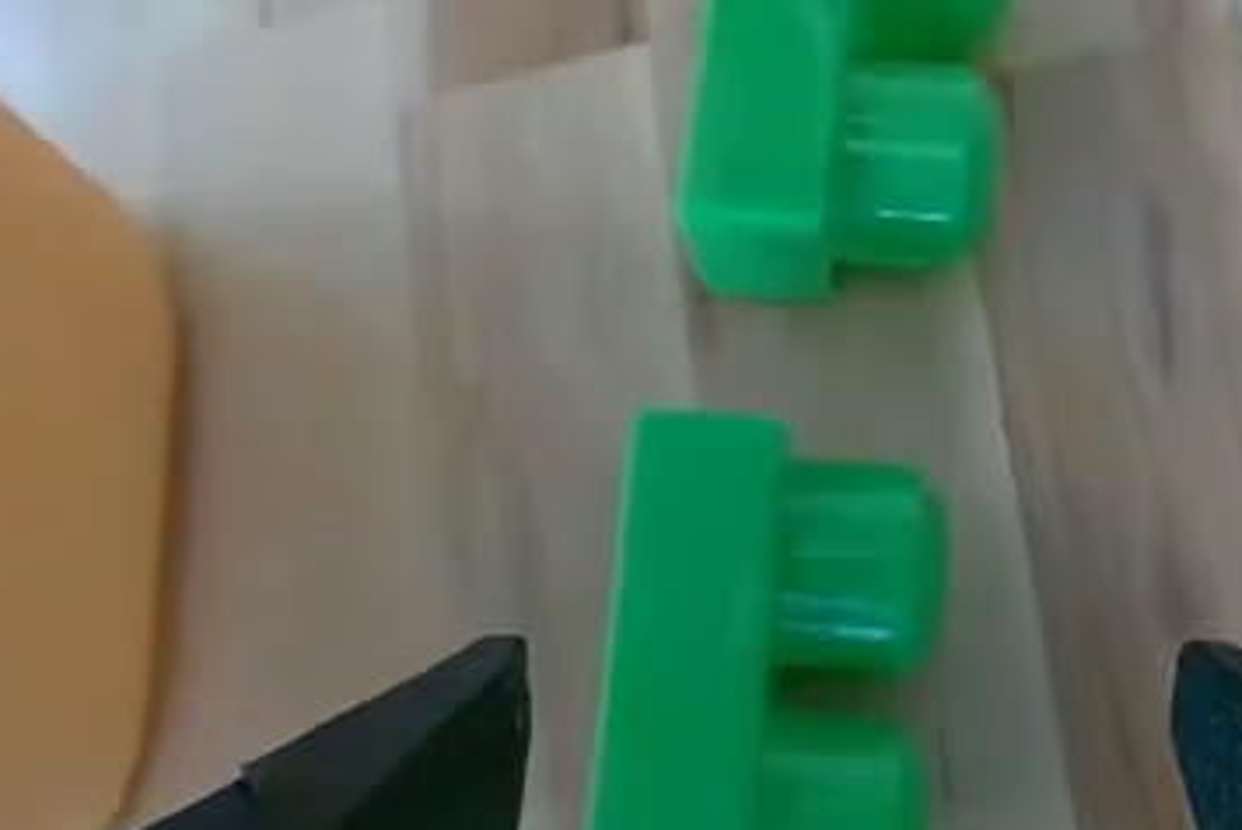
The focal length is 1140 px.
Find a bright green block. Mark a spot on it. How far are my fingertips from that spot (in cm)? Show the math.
Where the fingertips would meet: pixel (876, 700), depth ≈ 11.0 cm
Bright green block: pixel (844, 141), depth ≈ 14.3 cm
Ahead = object depth - fingertip depth = 14.3 - 11.0 = 3.3 cm
Right of the fingertips ≈ -0.1 cm
Down from the fingertips ≈ -6.5 cm
Straight-line distance = √(ahead² + right² + down²) = √(3.3² + (-0.1)² + (-6.5)²) = 7.3 cm
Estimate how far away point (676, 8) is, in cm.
18.1
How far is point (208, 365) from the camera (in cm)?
18.7
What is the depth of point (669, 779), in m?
0.13
